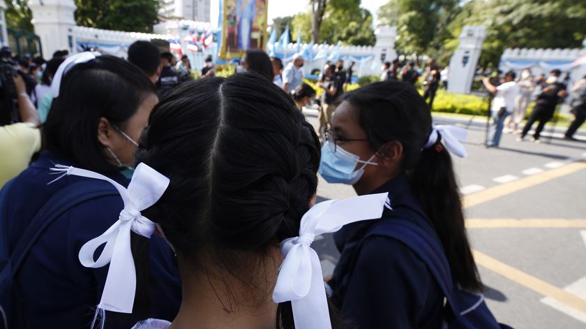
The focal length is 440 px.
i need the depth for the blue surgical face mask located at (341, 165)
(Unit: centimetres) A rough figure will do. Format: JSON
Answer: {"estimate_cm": 83}
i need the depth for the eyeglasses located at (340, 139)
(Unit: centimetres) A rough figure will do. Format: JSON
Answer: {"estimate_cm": 80}
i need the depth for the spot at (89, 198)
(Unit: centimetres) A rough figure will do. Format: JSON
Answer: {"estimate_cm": 54}
